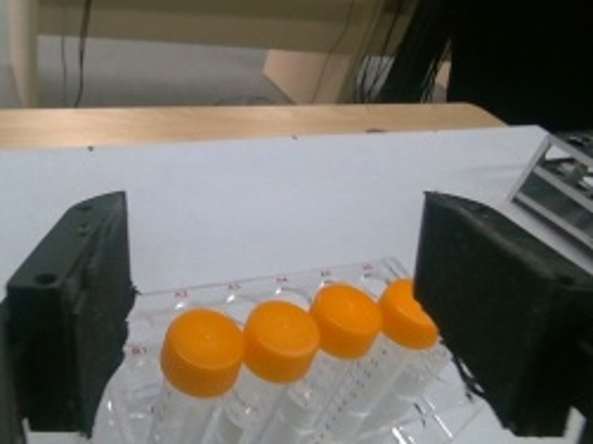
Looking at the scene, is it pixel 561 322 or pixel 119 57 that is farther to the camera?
pixel 119 57

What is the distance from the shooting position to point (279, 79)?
2.34 m

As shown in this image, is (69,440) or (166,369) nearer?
(166,369)

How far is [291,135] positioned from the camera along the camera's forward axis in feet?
1.82

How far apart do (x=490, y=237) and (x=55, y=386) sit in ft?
0.24

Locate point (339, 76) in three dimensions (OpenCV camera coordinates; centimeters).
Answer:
(14.9, -53.6, 193.4)

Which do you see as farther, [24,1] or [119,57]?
[119,57]

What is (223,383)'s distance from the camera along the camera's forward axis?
0.429 feet

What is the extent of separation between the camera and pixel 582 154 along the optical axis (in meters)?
0.47

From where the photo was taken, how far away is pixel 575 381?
8.2 centimetres

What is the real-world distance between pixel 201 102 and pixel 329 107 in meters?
1.48

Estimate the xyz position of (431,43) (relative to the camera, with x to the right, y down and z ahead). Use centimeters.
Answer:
(38.9, -52.7, 158.5)

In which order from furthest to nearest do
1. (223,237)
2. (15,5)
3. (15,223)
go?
(15,5), (223,237), (15,223)

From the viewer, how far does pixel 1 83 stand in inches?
68.46

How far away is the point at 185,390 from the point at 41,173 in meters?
0.28

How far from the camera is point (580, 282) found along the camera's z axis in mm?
79

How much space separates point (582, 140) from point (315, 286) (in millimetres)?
362

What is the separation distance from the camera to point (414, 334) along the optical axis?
16.4cm

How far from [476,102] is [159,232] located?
141.6 cm

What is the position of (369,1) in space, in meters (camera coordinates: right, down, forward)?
(0.239, -0.744, 1.776)

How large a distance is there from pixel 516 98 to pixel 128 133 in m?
1.25

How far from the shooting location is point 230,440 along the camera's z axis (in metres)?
0.16

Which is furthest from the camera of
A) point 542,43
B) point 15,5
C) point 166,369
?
point 15,5
